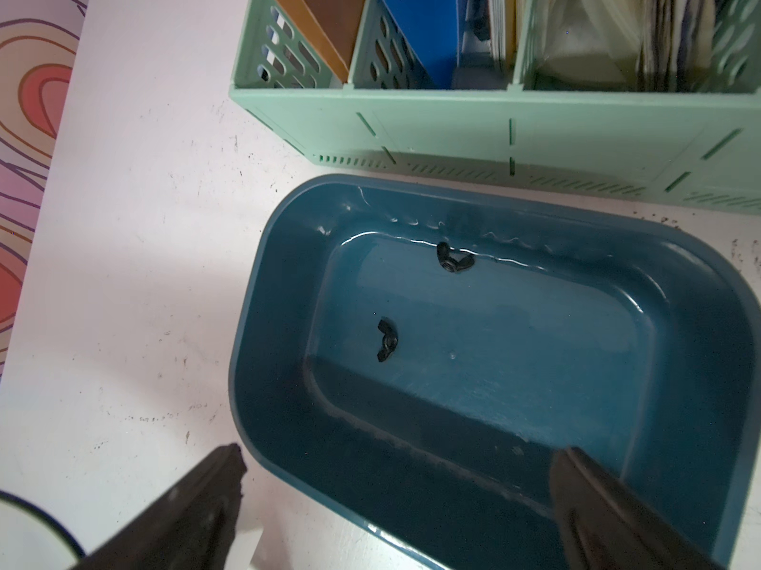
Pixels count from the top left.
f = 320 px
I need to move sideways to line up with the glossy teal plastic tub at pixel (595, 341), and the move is 11.4 cm to the right.
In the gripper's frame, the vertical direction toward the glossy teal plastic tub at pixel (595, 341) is down.
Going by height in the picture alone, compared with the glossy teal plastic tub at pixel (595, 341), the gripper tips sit lower.
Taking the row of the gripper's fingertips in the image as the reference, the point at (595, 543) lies below it.
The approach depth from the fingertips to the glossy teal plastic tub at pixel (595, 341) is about 9.5 cm.
